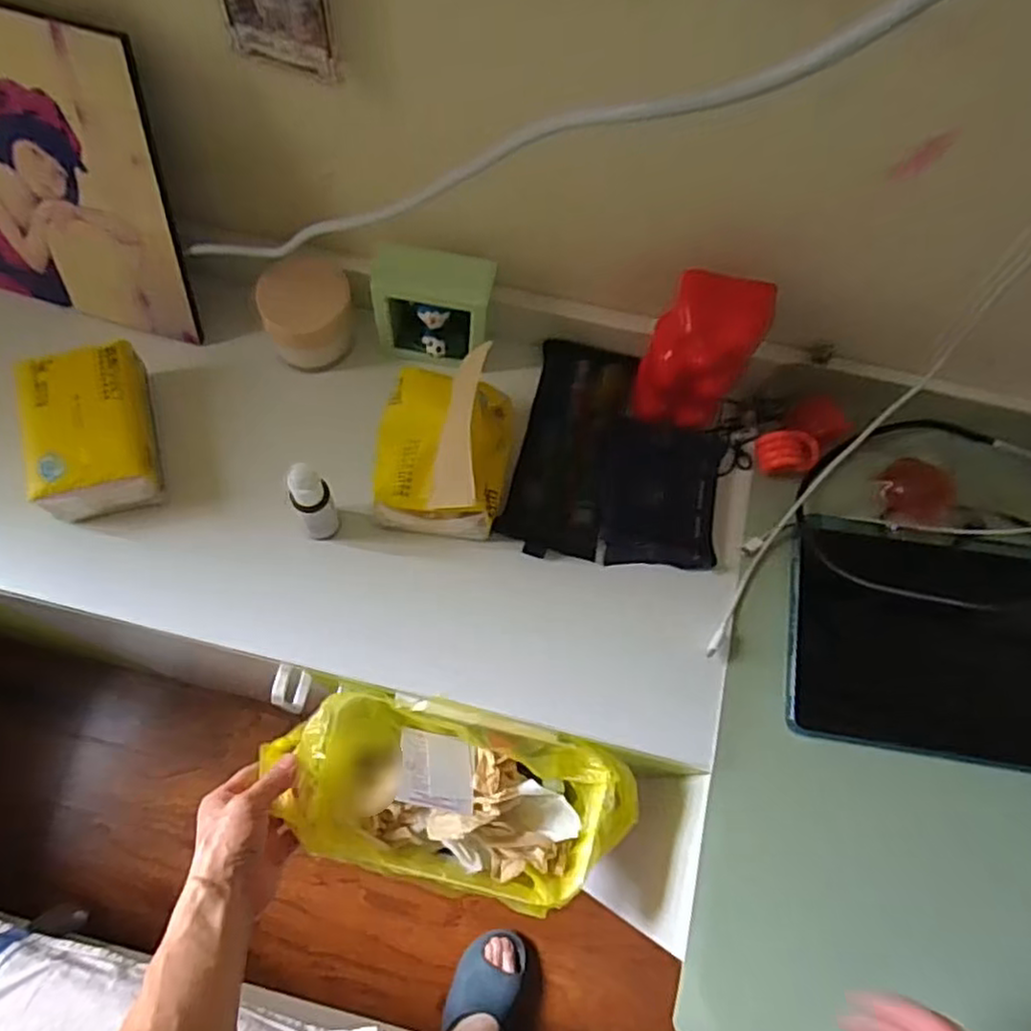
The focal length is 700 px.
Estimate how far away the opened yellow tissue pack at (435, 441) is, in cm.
56.9
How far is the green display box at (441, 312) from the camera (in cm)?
60.9
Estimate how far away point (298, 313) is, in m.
0.60
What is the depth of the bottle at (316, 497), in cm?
56.6
